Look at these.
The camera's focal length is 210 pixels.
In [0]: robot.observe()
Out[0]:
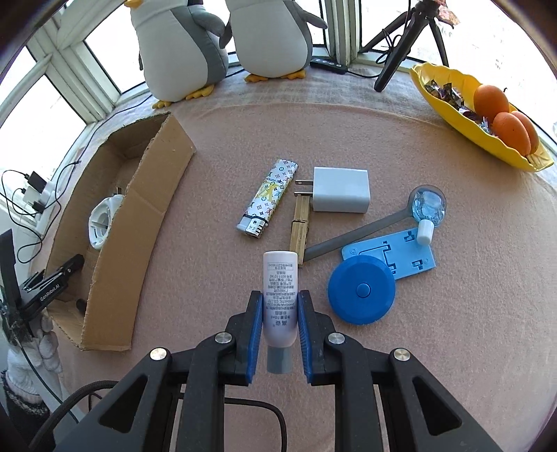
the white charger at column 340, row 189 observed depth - 0.162m
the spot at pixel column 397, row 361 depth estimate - 0.061m
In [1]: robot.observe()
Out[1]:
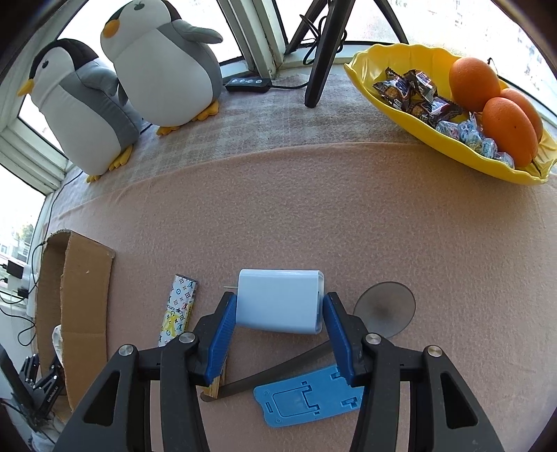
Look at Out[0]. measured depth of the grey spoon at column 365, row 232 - 0.165m
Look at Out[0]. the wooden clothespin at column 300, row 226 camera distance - 0.167m
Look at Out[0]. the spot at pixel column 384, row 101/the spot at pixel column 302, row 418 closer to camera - the spot at pixel column 302, row 418
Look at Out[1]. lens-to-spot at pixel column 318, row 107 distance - 0.196m
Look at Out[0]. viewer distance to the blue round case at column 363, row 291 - 0.137m
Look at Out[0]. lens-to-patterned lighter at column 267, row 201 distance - 0.183m
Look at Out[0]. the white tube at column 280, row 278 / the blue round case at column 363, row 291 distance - 0.063m
